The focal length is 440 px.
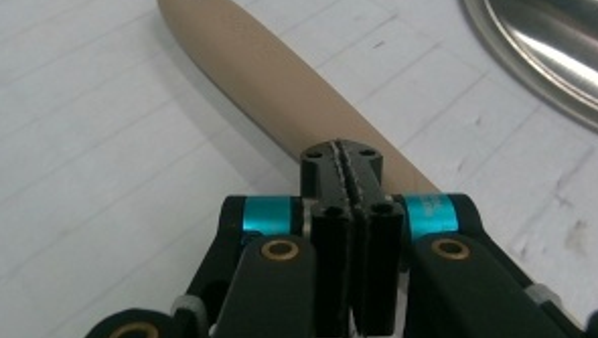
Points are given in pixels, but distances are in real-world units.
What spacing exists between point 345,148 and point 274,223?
0.026 meters

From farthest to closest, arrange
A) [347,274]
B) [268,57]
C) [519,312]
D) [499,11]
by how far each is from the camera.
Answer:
[499,11], [268,57], [347,274], [519,312]

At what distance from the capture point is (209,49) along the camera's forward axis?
0.125m

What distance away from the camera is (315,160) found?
0.091 meters

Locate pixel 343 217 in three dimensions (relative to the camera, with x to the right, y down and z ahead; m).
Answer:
(0.007, 0.008, 0.073)

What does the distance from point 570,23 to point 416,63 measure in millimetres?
60

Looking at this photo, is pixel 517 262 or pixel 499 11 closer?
pixel 517 262

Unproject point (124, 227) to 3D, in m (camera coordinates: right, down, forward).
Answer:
(-0.045, 0.015, 0.112)

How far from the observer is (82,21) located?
15.2 centimetres

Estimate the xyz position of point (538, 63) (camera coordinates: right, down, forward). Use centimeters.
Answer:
(8.0, -3.6, 14.8)

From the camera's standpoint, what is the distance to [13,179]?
0.118m

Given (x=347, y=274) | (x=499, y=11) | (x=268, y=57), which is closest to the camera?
(x=347, y=274)

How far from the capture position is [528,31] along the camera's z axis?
0.155 metres

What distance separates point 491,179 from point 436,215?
5.8 cm

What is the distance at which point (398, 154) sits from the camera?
104 mm

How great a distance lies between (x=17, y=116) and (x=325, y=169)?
10.0 centimetres

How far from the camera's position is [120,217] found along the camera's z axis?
11.4cm

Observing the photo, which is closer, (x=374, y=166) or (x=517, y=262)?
(x=374, y=166)

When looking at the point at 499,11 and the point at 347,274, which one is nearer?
the point at 347,274

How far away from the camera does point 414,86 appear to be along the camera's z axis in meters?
0.143

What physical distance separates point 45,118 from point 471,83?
0.439 ft

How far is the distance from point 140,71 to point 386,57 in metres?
0.081

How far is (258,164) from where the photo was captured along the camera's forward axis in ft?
0.406
